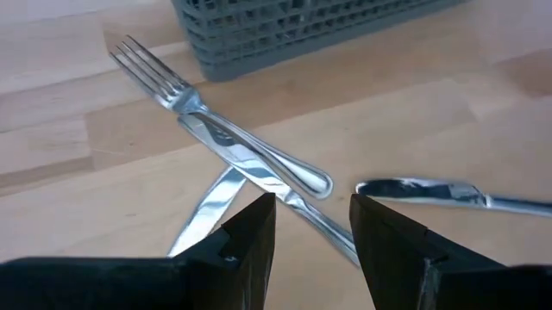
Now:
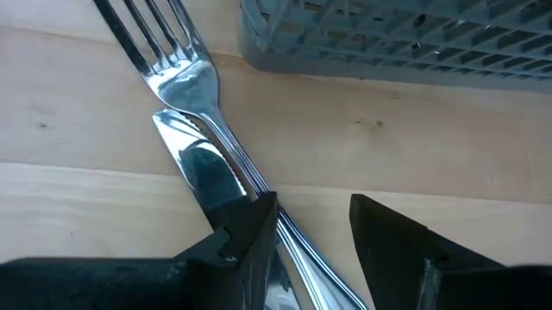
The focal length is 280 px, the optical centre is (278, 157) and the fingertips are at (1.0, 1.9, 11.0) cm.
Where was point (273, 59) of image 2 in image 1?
[221, 74]
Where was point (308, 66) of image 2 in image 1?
[243, 68]
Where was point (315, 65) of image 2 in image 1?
[247, 66]
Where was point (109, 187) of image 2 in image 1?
[170, 160]
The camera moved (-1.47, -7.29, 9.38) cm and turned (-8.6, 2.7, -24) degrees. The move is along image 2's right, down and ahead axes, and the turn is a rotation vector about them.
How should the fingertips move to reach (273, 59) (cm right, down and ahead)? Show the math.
Match in image 1: (221, 74)
Lens distortion: small
With the camera's turn undone = (221, 74) rotated by (8.6, -2.7, 24) degrees = (254, 6)
Parallax in y = 6 - 59 = -53 px
Pixels from centre = 6 - 157 = -151 px
Depth = (focal length · move down - pixels from centre · move ahead) / parallax = (280 · (-7.29) - (-151) · 9.38) / (-53) = (-2041.2 - (-1416.38)) / (-53) = -624.82 / (-53) = 11.8 cm
Right of the camera = (x - centre x) · depth / focal length = (273 - 278) · 11.8 / 280 = -0.2 cm
Down from the camera = (y - centre y) · depth / focal length = (59 - 157) · 11.8 / 280 = -4.1 cm
From the fingertips = (right, down, depth) - fingertips = (-0.2, -4.1, 11.8) - (1.0, 1.9, 11.0) = (-1.2, -6.0, 0.8) cm
Between the fingers? no
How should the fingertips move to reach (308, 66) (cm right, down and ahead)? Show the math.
Match in image 1: (243, 68)
Lens distortion: small
With the camera's turn undone = (243, 68) rotated by (8.6, -2.7, 24) degrees = (278, 10)
Parallax in y = 10 - 66 = -56 px
Pixels from centre = 10 - 157 = -147 px
Depth = (focal length · move down - pixels from centre · move ahead) / parallax = (280 · (-7.29) - (-147) · 9.38) / (-56) = (-2041.2 - (-1378.86)) / (-56) = -662.34 / (-56) = 11.8 cm
Right of the camera = (x - centre x) · depth / focal length = (308 - 278) · 11.8 / 280 = 1.3 cm
Down from the camera = (y - centre y) · depth / focal length = (66 - 157) · 11.8 / 280 = -3.8 cm
From the fingertips = (right, down, depth) - fingertips = (1.3, -3.8, 11.8) - (1.0, 1.9, 11.0) = (0.3, -5.7, 0.8) cm
Between the fingers? no
